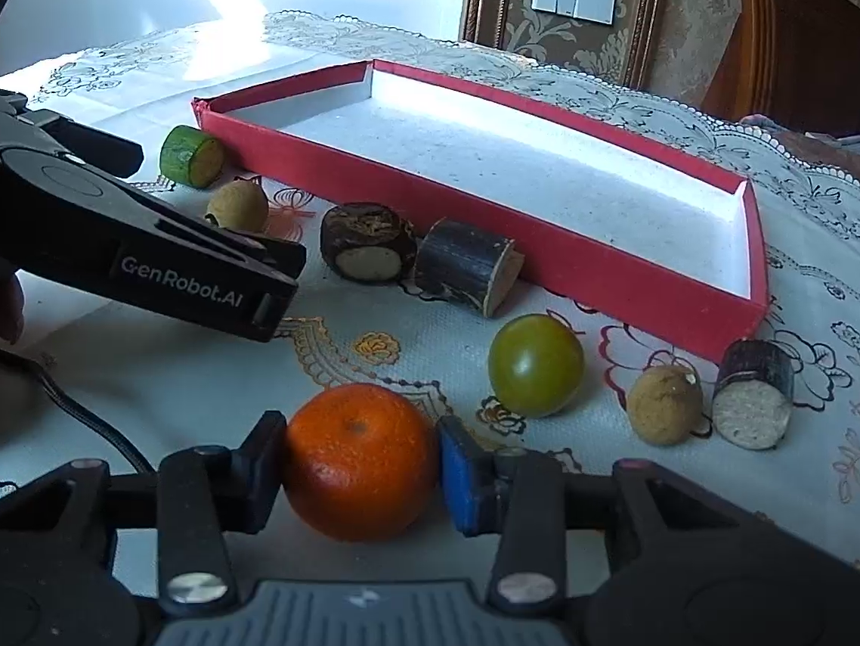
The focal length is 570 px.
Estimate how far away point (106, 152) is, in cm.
23.2
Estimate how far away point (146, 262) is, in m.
0.13
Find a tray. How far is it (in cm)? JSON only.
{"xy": [624, 225], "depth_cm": 30.9}
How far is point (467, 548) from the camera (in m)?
0.14
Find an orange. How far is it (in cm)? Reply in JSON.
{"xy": [360, 477], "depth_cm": 11.8}
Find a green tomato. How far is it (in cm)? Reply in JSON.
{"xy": [536, 358], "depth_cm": 17.8}
